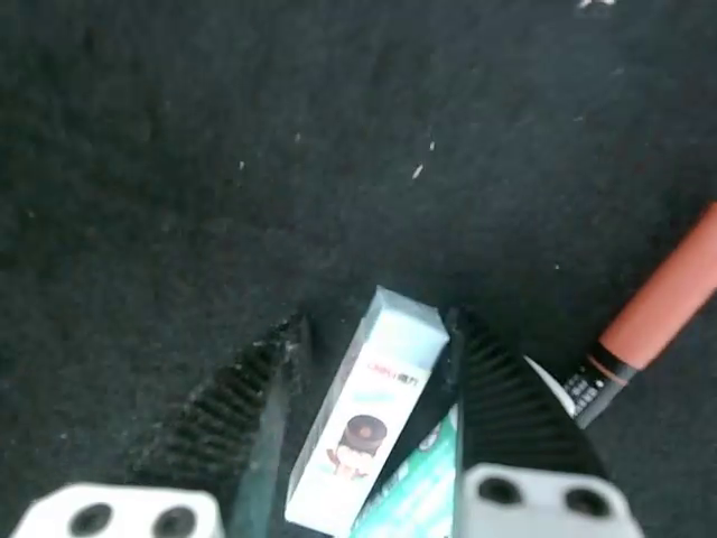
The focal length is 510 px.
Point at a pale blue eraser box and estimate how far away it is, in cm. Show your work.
Pixel: (360, 415)
Edge pixels: (326, 396), (400, 433)
Apparent size = √((400 - 326)² + (433 - 396)²) = 83 px
Actual size ≈ 2.1 cm
Depth = focal length × actual size / apparent size = 510 × 2.1 / 83 = 12.9 cm
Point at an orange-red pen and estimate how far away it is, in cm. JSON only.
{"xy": [660, 296], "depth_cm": 12.0}
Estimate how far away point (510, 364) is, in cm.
10.8
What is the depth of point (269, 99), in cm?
10.4
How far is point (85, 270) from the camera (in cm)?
11.8
